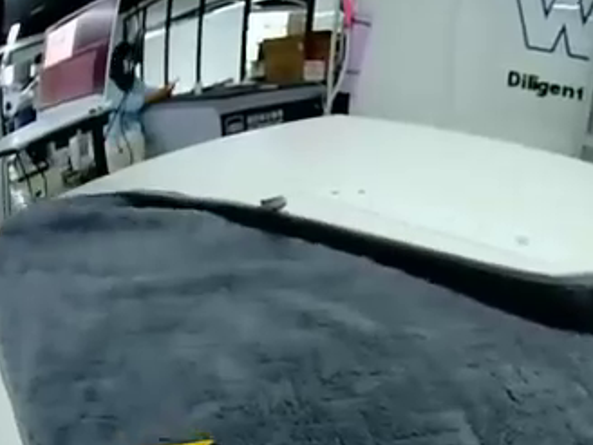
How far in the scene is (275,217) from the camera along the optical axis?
36.3cm

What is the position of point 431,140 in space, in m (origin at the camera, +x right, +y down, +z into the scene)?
(0.280, -0.184, 0.782)

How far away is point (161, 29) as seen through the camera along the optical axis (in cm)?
547.3

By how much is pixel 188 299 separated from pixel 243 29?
4756 mm

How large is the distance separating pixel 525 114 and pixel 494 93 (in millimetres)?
257

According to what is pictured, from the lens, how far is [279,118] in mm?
2599

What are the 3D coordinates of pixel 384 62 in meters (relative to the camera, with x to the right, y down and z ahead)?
(0.550, -1.170, 2.565)

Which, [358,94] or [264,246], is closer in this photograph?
[264,246]

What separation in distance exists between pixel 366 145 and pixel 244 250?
0.461 meters

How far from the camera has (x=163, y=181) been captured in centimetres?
59.2

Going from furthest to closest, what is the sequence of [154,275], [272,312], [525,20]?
[525,20] → [154,275] → [272,312]

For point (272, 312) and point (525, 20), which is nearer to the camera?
point (272, 312)

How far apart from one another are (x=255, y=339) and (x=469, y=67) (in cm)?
260.6

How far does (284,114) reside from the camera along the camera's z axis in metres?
2.626

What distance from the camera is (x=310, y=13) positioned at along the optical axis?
143.09 inches

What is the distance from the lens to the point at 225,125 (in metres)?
2.301

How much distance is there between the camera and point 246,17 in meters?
4.231

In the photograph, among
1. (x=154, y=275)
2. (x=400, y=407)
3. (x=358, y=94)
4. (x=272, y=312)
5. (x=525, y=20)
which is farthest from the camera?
(x=358, y=94)

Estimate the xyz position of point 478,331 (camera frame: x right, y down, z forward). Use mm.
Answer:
(110, 67, 208)

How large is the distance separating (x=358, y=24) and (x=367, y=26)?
3.08 inches

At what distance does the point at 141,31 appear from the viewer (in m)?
5.732

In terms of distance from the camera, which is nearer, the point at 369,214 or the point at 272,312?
the point at 272,312

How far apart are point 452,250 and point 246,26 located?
471.0 cm
